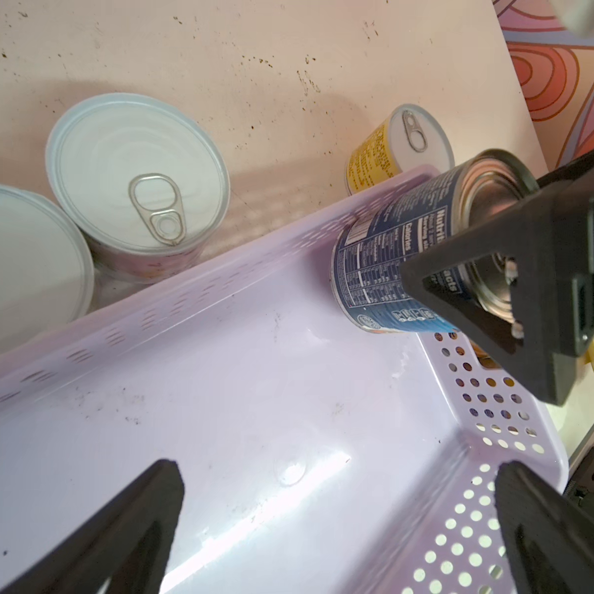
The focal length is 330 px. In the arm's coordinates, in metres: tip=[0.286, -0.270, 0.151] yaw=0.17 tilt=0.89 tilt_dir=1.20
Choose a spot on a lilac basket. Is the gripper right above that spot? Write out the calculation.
Lilac basket: at (337, 436)
Going straight down, the gripper lands at: (219, 429)
Offset right in the image ≈ 0.088 m
Offset up in the image ≈ -0.010 m
Image right, in the arm's axes = (cos(yaw), sin(yaw)) = (cos(0.17), sin(0.17)) = (0.986, 0.169)
Image up, in the arm's axes = (-sin(yaw), cos(yaw)) = (-0.169, 0.986)
Move = offset right × image right + offset up × image up = 0.088 × (0.986, 0.169) + (-0.010) × (-0.169, 0.986) = (0.088, 0.005) m
New position = tip + move = (0.286, -0.270) + (0.088, 0.005) = (0.374, -0.265) m
Distance to move = √(0.088² + 0.005²) = 0.088 m
Lined up (within 0.02 m)? 0.088 ≥ 0.02, so no
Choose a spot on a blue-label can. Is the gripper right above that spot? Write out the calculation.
Blue-label can: at (459, 199)
Going straight down, the gripper lands at: (219, 429)
Offset right in the image ≈ 0.065 m
Offset up in the image ≈ 0.101 m
Image right, in the arm's axes = (cos(yaw), sin(yaw)) = (cos(0.17), sin(0.17)) = (0.986, 0.169)
Image up, in the arm's axes = (-sin(yaw), cos(yaw)) = (-0.169, 0.986)
Move = offset right × image right + offset up × image up = 0.065 × (0.986, 0.169) + 0.101 × (-0.169, 0.986) = (0.047, 0.111) m
New position = tip + move = (0.286, -0.270) + (0.047, 0.111) = (0.333, -0.159) m
Distance to move = √(0.047² + 0.111²) = 0.121 m
Lined up (within 0.02 m)? 0.121 ≥ 0.02, so no
